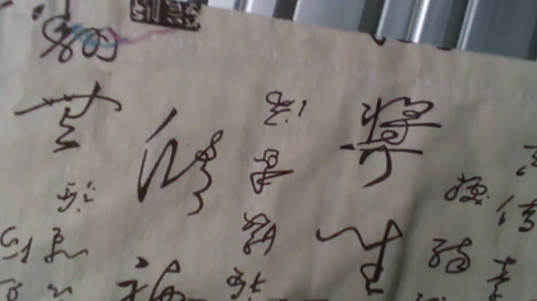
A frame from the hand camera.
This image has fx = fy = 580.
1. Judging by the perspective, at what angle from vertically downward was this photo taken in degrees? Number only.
1
